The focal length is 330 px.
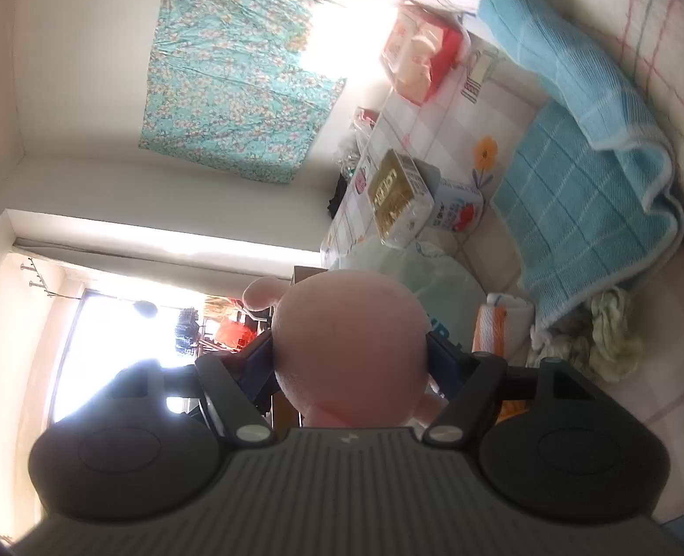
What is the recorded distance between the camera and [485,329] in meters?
0.175

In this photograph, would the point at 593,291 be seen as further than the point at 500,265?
No

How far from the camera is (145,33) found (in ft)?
3.966

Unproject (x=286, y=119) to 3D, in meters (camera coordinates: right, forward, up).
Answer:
(-0.334, 1.775, 0.937)

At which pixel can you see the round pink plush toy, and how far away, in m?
(349, 344), 0.113 m

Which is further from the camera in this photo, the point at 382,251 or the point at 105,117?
the point at 105,117

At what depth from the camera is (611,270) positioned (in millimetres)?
122

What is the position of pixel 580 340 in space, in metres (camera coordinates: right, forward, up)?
(0.119, 0.131, -0.033)

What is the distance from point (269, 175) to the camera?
6.791 ft

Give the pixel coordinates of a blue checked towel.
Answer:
[577,178]

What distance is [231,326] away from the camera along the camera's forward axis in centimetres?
249.6

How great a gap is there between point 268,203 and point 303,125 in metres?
0.544

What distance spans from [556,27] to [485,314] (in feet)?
0.533

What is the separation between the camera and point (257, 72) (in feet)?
5.002

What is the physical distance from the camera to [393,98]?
480 mm

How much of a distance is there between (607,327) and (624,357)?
0.68 inches

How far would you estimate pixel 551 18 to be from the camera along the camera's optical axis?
94 mm

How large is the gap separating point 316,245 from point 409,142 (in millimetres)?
1529

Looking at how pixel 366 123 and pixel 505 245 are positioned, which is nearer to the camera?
pixel 505 245
